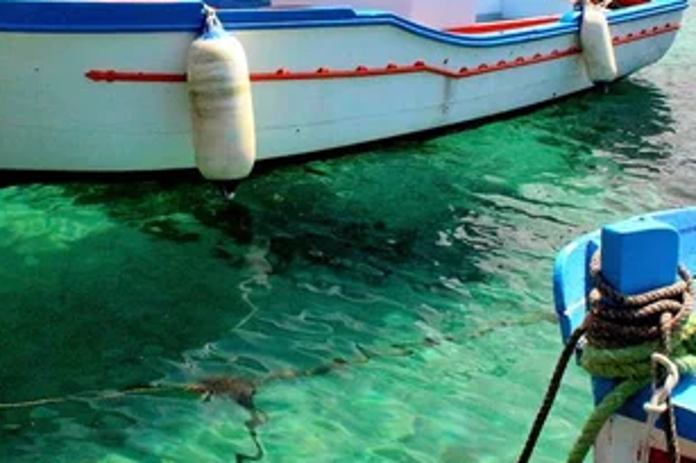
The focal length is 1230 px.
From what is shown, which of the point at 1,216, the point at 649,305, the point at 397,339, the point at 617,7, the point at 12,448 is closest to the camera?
the point at 649,305

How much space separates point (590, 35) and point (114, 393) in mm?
7508

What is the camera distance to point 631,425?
4082 millimetres

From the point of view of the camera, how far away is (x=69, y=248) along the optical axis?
923 cm

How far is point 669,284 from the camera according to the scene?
3891mm

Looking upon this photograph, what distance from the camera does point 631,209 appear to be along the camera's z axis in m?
10.6

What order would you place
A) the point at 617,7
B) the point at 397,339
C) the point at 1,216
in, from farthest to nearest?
the point at 617,7 > the point at 1,216 > the point at 397,339

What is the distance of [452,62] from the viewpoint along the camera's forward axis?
11199 millimetres

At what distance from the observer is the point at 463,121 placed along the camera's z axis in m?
11.8

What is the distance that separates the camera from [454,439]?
6.81 m

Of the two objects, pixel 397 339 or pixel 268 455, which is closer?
pixel 268 455

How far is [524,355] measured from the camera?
7.85m

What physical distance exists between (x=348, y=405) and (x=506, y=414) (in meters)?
0.91

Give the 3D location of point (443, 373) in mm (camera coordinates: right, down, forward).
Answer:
(579, 861, 7558)

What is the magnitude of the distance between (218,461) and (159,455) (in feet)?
1.08

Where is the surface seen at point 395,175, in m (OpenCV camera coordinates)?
(0.42, -0.50, 10.99)

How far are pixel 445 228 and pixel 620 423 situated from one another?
590cm

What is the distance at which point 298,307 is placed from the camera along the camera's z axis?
27.6ft

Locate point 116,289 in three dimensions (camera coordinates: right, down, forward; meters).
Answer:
(-1.62, 0.41, 8.59)

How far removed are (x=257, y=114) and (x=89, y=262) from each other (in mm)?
1804

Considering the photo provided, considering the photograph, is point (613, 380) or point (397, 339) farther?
point (397, 339)

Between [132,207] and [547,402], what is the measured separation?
20.9ft

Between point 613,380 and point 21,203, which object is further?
point 21,203
